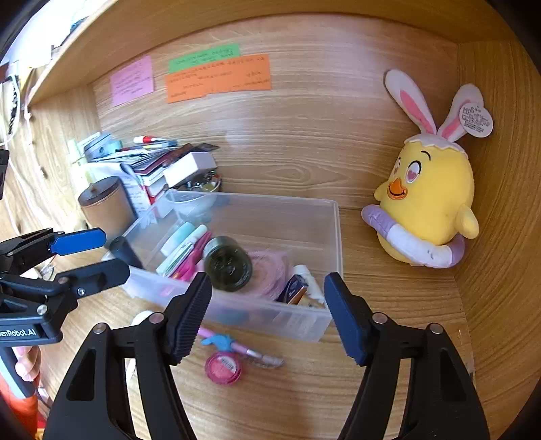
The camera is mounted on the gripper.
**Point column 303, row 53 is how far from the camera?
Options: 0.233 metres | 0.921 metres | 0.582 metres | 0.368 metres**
0.233 metres

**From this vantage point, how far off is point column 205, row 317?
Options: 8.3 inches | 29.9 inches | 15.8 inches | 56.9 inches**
8.3 inches

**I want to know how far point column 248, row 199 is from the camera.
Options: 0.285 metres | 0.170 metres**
0.285 metres

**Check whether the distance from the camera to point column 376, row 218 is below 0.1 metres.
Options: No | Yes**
No

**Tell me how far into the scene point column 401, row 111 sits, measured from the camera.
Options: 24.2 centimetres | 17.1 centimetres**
24.2 centimetres

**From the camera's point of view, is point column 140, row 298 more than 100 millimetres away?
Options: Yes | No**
Yes

